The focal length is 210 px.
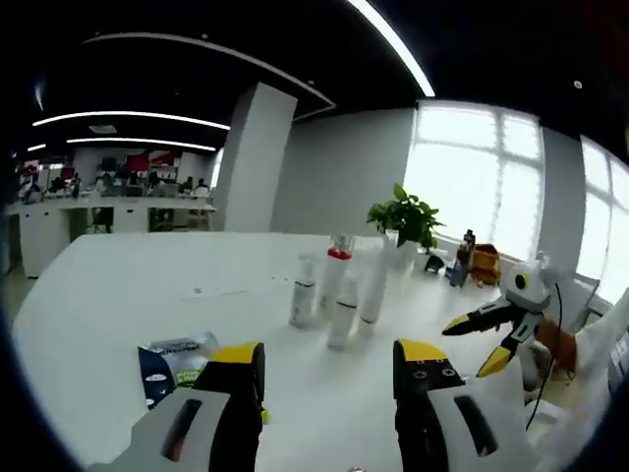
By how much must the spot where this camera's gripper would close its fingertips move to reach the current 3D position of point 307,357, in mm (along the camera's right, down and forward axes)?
(-21, 102, 137)

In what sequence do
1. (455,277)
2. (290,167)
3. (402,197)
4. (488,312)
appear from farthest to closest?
(290,167), (402,197), (455,277), (488,312)

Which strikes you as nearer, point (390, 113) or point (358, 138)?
point (390, 113)

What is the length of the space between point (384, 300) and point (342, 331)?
0.882 feet

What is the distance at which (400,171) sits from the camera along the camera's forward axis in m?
2.263

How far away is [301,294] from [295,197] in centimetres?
328.6

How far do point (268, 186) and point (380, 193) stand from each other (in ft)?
4.972

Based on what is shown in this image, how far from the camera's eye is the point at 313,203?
3.184 metres

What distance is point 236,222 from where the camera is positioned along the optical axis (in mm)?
2545

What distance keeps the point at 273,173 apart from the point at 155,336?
284.4 cm

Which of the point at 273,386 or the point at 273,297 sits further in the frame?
the point at 273,297

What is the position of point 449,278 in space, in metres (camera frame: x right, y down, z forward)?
(0.612, 0.151, 0.871)

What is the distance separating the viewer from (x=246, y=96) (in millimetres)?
2310

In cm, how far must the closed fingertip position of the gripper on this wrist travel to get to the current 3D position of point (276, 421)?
13.0

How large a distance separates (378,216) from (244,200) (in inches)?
82.71

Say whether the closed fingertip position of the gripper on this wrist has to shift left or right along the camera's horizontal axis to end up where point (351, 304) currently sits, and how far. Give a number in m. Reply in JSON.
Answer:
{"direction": "right", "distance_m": 0.040}

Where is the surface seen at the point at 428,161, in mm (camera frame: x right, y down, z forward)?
(1213, -990, 2031)

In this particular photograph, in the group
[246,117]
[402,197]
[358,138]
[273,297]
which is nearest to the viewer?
[273,297]

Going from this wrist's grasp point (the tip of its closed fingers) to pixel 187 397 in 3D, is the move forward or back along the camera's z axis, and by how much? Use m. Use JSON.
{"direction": "back", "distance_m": 0.076}

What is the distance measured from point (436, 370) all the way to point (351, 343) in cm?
26.8

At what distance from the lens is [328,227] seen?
2989mm

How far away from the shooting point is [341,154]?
9.265ft

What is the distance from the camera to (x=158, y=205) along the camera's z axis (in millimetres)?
1706

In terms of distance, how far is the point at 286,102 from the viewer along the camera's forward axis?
2.517 meters

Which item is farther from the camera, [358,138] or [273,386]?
[358,138]

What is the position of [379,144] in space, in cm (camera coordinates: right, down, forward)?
(73.6, -135.9, 241.9)

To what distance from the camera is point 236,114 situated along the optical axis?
8.051ft
